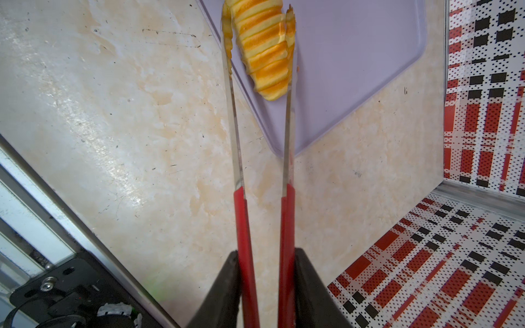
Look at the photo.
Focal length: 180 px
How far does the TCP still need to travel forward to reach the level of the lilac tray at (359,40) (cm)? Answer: Close to 29 cm.
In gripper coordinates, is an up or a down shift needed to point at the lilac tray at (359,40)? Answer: Move the gripper up.
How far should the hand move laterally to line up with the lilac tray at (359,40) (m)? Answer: That's 0.16 m right.
